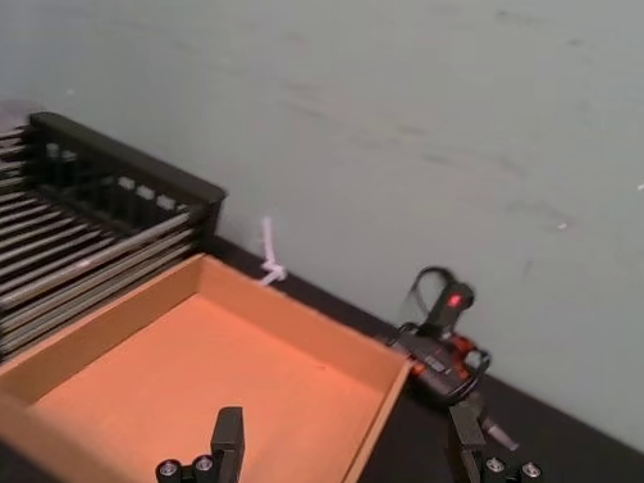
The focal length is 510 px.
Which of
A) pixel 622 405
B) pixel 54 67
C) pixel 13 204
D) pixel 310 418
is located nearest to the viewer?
pixel 310 418

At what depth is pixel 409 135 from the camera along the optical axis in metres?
0.442

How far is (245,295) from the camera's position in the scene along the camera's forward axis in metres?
0.427

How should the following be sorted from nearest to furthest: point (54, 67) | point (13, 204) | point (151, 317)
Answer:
1. point (151, 317)
2. point (13, 204)
3. point (54, 67)

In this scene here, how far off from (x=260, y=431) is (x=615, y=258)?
306 millimetres

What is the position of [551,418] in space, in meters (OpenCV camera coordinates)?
(0.201, 0.155, 0.430)

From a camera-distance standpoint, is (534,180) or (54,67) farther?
(54,67)

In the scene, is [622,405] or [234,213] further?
[234,213]

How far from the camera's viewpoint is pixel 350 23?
1.438 feet

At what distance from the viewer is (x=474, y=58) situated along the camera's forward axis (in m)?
0.403

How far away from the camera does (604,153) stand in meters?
0.381

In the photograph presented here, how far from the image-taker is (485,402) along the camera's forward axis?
16.62 inches

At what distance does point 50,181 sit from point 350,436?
38.8cm

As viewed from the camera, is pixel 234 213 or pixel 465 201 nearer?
pixel 465 201

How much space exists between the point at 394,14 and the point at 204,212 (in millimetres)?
225

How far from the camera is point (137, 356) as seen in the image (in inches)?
14.26

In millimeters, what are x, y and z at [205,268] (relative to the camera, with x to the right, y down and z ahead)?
(-101, 24, 437)

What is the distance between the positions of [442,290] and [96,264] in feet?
0.947

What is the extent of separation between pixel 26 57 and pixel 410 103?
48.6 cm

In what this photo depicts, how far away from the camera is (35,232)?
0.446 metres

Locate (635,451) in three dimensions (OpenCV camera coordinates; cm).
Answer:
(27.1, 18.1, 41.8)

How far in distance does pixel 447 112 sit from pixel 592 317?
0.695ft

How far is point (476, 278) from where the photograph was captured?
452 mm
